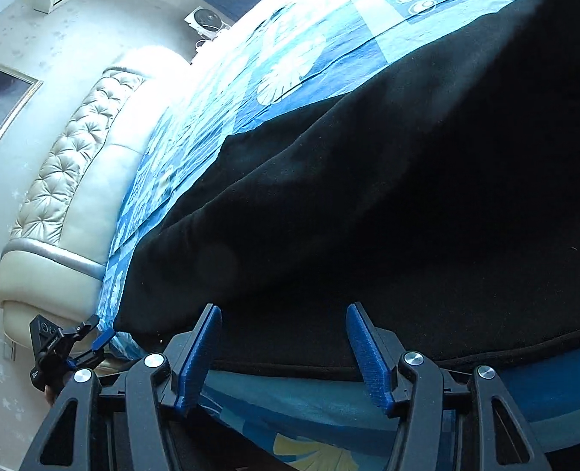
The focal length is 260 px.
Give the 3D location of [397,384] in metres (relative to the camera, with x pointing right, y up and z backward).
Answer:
(0.032, -0.044, -0.063)

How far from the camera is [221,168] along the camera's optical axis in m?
0.268

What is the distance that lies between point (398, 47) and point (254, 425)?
15.47 inches

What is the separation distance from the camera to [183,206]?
29.4cm

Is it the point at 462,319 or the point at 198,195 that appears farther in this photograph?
the point at 198,195

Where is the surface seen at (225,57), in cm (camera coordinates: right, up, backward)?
(-21.4, 60.6, -72.2)

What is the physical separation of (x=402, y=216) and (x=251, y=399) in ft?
0.485

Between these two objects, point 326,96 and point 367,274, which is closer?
point 367,274

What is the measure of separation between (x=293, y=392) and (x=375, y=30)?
1.059 feet

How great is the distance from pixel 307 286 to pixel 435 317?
0.251 ft

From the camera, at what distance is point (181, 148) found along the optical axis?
582 millimetres

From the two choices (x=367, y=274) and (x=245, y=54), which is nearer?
(x=367, y=274)

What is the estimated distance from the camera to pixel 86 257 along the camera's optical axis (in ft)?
2.820

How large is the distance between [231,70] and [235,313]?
60.0 centimetres

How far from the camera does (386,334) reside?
0.283 ft

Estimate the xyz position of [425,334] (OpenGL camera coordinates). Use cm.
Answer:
(5.9, -4.2, -9.7)

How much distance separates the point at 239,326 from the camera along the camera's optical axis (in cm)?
18.1

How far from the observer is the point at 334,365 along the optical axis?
12.0 centimetres

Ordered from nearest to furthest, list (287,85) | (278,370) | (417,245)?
(417,245), (278,370), (287,85)

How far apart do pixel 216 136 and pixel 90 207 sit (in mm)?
951

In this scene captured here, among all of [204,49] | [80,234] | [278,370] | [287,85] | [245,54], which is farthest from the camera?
[204,49]

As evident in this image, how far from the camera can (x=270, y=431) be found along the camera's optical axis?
0.213 metres

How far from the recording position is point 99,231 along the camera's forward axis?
36.64 inches
